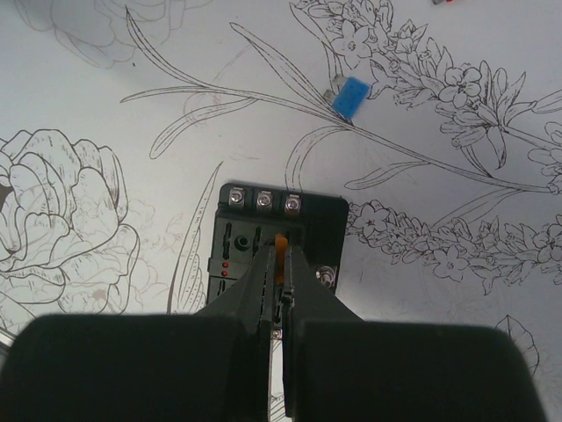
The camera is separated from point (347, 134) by 18.6 centimeters.
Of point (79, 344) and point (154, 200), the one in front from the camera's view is point (79, 344).
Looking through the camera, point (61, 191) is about 19.5 centimeters away.
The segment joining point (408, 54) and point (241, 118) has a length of 9.5 centimeters.
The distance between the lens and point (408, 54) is 18.0 centimeters.
